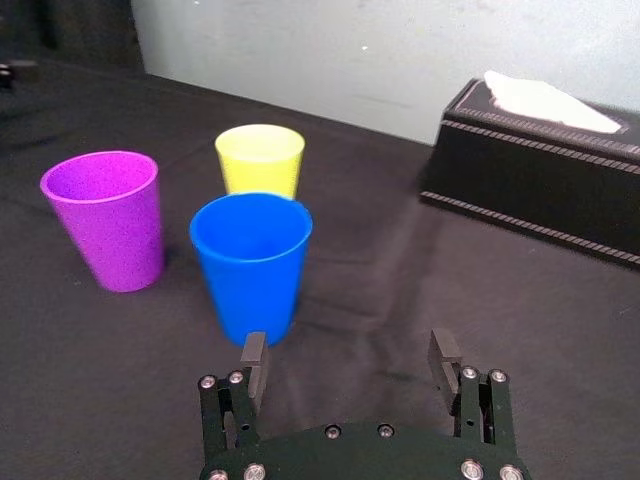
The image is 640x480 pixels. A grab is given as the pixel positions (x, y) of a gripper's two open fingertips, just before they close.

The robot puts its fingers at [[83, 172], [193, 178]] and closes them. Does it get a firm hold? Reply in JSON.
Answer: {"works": false, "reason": "misses"}

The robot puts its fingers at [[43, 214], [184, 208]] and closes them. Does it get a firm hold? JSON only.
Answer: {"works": true}

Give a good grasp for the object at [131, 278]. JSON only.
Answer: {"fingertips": [[37, 231], [179, 200]]}

